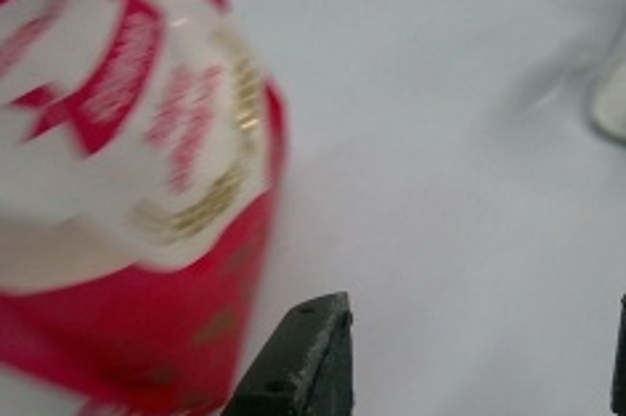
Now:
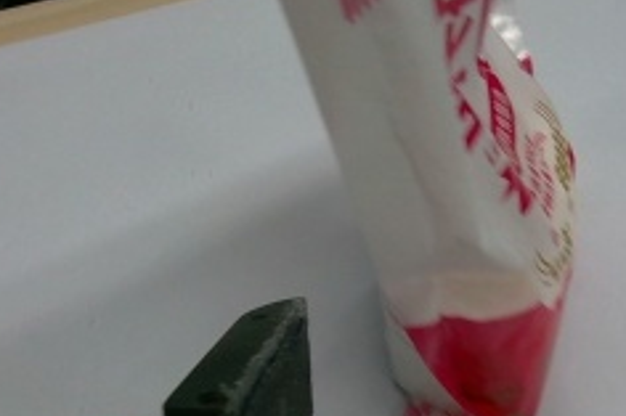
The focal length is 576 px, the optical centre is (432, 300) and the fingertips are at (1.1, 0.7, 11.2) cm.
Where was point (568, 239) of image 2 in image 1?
[233, 185]
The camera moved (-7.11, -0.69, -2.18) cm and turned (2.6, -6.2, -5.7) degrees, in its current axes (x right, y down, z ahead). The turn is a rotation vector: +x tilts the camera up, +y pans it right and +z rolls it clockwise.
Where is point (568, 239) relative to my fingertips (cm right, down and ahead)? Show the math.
In image 1: (233, 185)
Lens distortion: small
Corrected for the turn = (233, 185) rotated by (-2.6, 6.2, 5.7) degrees = (312, 200)
Parallax in x = 312 − 568 = -256 px
Pixels from centre = 312 − 432 = -120 px
Depth = (focal length × move right − pixels from centre × move ahead) ÷ parallax = (576 × (-7.11) − (-120) × (-2.18)) ÷ (-256) = (-4095.36 − 261.6) ÷ (-256) = -4356.96 ÷ (-256) = 17.0 cm
Right of the camera = (x − centre x) × depth ÷ focal length = (568 − 432) × 17.0 ÷ 576 = 4.0 cm
Down from the camera = (y − centre y) × depth ÷ focal length = (239 − 300) × 17.0 ÷ 576 = -1.8 cm
Offset = (right, down, depth) − fingertips = (4.0, -1.8, 17.0) − (1.1, 0.7, 11.2) = (2.9, -2.5, 5.8) cm
If I closed now, would that point be between the fingertips? no
